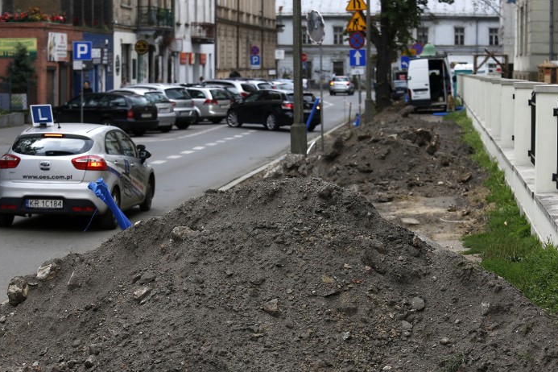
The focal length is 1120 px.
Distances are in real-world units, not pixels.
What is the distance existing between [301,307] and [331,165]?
13.3m

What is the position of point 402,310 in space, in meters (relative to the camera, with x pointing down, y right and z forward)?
(0.84, 0.83, 7.55)

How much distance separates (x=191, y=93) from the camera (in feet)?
156

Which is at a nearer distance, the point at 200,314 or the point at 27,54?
the point at 200,314

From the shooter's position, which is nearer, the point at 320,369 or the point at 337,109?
the point at 320,369

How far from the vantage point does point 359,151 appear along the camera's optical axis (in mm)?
20432

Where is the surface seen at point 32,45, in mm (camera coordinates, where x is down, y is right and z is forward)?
(-5923, -10387, 47537)

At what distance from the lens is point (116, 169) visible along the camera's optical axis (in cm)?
1578

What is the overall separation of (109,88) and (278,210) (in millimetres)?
50010

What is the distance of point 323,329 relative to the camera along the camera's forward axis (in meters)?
7.21

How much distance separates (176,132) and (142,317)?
34.1 meters

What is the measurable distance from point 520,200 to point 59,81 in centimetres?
3960

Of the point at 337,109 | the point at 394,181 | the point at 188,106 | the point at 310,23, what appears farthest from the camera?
the point at 337,109

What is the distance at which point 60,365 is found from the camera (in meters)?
6.88

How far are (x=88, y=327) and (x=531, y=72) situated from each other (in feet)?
129

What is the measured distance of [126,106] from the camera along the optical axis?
37045mm

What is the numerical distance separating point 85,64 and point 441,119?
19.3 meters

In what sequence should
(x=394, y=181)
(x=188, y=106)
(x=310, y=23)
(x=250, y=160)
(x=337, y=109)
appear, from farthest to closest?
1. (x=337, y=109)
2. (x=188, y=106)
3. (x=250, y=160)
4. (x=310, y=23)
5. (x=394, y=181)

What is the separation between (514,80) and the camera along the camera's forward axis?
17.2 m

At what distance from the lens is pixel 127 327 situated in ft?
23.5

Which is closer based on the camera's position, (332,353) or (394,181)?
(332,353)

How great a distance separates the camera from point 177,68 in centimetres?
7264

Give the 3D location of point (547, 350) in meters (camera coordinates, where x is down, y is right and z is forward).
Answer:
(0.94, 1.54, 6.37)
